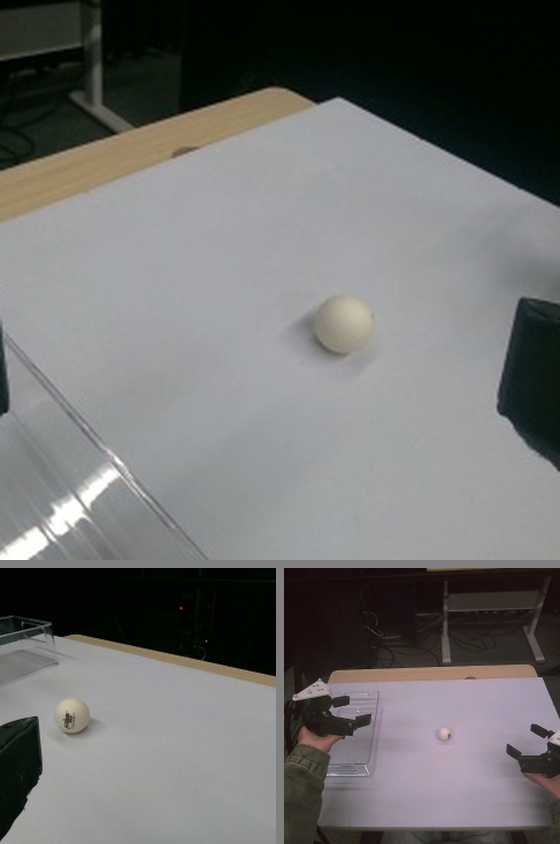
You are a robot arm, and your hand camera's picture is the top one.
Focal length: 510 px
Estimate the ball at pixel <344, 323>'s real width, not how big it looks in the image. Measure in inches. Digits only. 1.4
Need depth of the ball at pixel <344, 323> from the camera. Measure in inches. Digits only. 13.3
